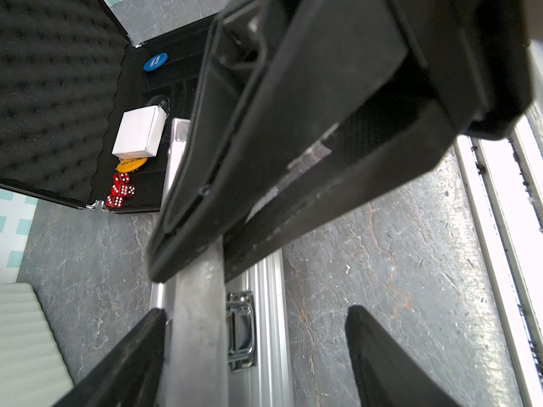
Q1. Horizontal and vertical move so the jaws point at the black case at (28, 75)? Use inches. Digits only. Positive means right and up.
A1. (-10.4, 2.7)

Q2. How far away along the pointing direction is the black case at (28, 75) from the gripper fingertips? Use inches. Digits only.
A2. 9.4

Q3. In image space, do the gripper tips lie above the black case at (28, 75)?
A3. no

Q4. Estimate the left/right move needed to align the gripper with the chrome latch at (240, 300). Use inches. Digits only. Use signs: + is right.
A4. -0.3

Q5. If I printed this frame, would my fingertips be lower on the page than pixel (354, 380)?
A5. no

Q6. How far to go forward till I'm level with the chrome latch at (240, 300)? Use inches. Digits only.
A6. 0.5

